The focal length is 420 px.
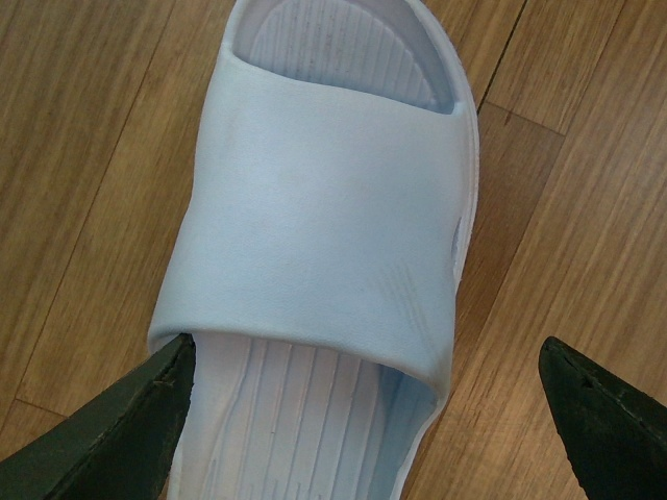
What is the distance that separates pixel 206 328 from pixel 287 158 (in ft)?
0.157

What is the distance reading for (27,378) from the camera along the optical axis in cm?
16.2

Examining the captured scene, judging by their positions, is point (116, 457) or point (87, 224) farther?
point (87, 224)

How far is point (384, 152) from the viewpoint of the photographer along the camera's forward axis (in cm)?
11.5

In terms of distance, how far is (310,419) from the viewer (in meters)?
0.151

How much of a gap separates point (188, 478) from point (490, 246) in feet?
0.467

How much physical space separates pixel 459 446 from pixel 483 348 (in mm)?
41

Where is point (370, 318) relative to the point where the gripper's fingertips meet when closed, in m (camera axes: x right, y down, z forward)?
(0.001, -0.007, 0.003)

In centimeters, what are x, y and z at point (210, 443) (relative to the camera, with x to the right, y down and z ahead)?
(-4.4, 6.7, 14.8)

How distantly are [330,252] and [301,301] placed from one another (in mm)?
15

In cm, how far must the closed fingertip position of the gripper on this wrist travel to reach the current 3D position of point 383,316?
0.9

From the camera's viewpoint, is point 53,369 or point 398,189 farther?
point 53,369

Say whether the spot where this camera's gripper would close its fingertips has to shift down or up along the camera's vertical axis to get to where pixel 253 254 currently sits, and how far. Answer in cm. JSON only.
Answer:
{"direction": "up", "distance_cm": 2.3}

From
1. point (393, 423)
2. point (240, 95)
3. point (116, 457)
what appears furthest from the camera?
point (393, 423)

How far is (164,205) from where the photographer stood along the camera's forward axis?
0.159 m

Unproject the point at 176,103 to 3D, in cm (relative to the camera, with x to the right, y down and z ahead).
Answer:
(-6.0, -5.8, 15.8)

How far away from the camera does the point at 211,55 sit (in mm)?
157

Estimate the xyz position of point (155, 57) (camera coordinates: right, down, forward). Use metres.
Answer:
(-0.068, -0.075, 0.157)

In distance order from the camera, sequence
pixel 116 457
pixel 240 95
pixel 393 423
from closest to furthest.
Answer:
pixel 116 457 → pixel 240 95 → pixel 393 423

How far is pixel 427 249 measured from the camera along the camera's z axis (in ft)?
0.379

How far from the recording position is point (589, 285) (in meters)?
0.164

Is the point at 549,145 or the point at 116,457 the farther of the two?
the point at 549,145

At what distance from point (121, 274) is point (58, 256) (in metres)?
0.025

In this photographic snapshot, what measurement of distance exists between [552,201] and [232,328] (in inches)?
5.24

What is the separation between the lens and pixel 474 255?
16.2 centimetres

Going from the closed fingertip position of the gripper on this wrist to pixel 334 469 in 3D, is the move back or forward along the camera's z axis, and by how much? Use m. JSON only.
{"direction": "forward", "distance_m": 0.052}

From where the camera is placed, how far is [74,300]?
0.525 feet
